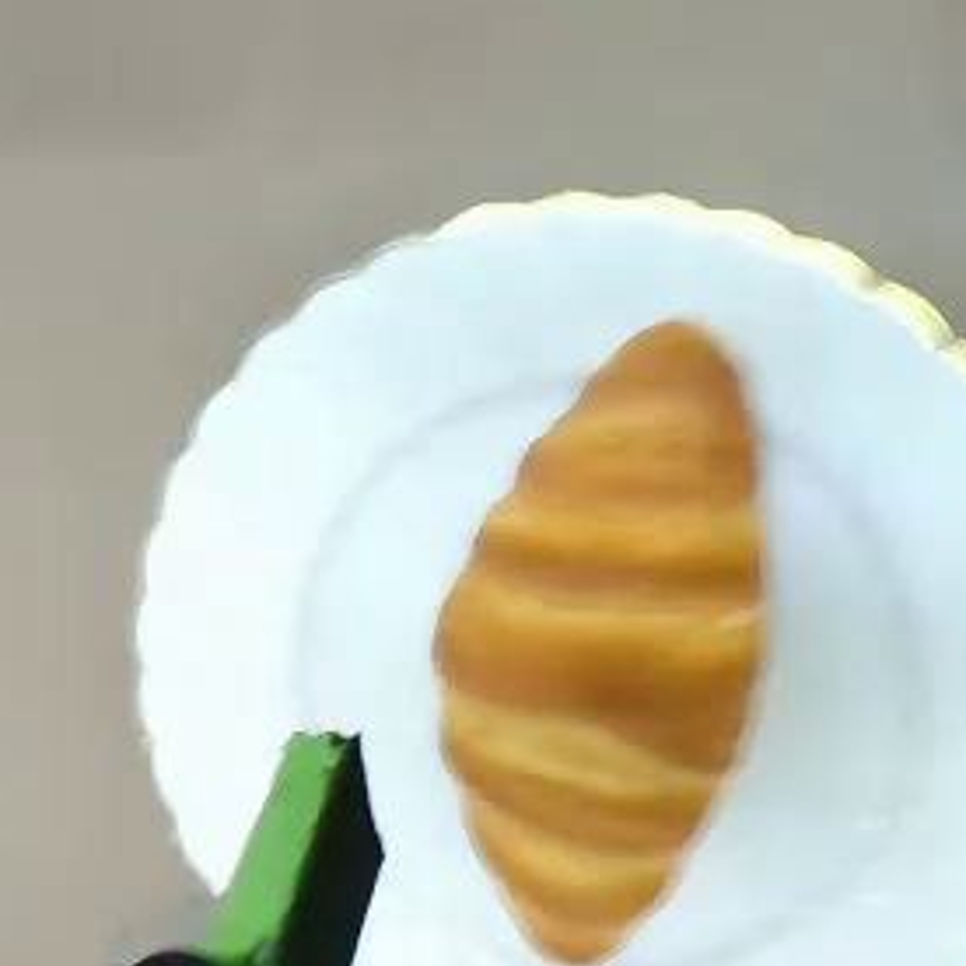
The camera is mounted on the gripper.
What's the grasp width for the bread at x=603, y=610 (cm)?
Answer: 6.5 cm
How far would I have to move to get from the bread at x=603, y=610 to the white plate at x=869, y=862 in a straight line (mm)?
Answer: 94 mm
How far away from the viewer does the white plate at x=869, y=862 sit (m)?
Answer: 0.277 m
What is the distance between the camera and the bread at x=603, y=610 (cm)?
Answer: 24.6 cm
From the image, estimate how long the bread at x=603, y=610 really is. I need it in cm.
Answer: 11.9 cm
